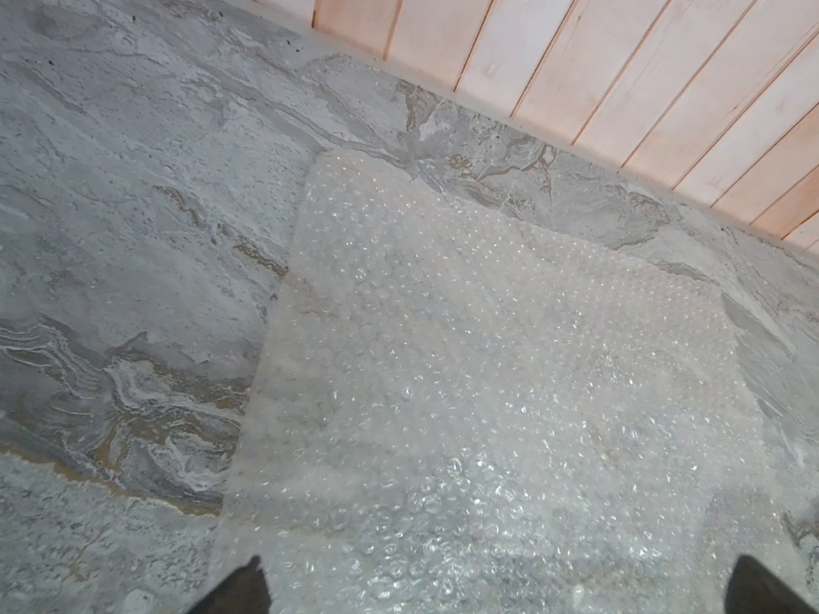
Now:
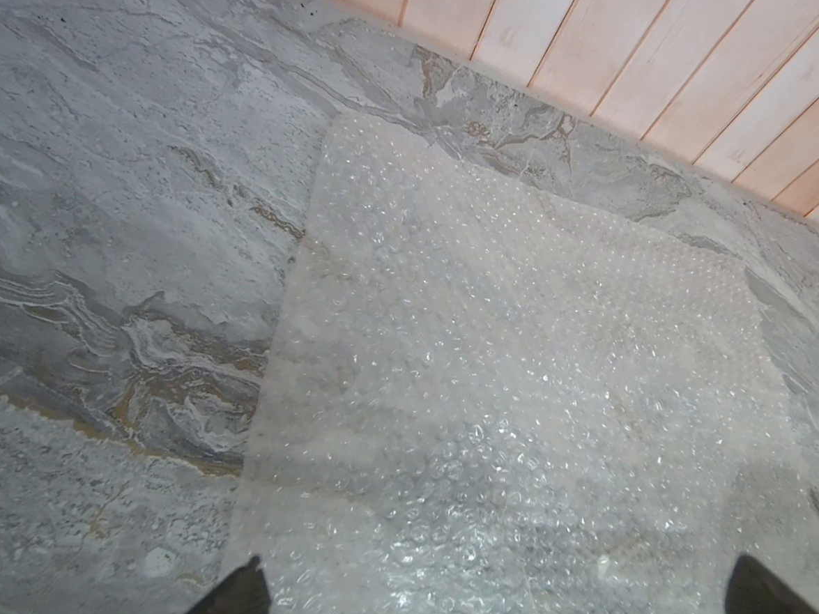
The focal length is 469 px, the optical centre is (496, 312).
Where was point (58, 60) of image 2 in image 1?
[45, 102]
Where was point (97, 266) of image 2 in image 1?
[80, 308]
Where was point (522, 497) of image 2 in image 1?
[499, 529]
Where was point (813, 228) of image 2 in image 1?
[790, 251]
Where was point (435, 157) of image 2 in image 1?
[418, 191]
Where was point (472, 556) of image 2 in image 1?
[449, 589]
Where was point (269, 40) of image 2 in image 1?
[255, 77]
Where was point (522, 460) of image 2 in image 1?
[500, 492]
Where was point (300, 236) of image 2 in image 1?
[283, 273]
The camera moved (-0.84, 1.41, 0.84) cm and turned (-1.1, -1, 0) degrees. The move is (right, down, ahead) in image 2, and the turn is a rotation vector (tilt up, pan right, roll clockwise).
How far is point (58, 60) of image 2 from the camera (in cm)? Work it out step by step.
In image 1: (45, 102)
Lens distortion: small, but non-square pixels can throw off triangulation
Estimated depth ≈ 25.5 cm
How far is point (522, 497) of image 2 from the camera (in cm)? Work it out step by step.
In image 1: (499, 529)
Lens distortion: small, but non-square pixels can throw off triangulation
Estimated depth ≈ 25.8 cm
